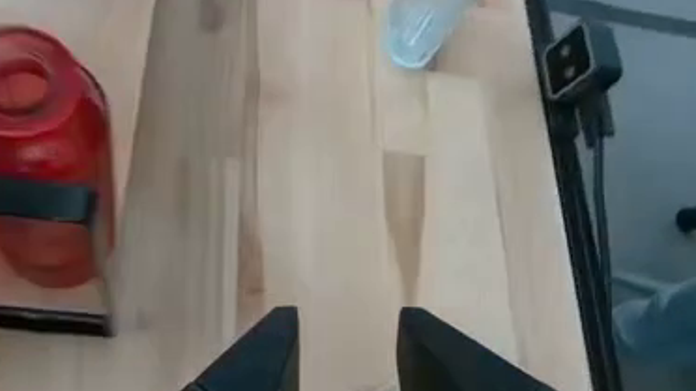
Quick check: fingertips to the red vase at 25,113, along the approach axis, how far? Estimated 3.0 inches.
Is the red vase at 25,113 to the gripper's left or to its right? I'd say left.
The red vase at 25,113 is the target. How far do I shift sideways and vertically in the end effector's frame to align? Go 3.5 inches to the left and 1.1 inches up.
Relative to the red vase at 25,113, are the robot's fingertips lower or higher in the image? The robot's fingertips are lower in the image.
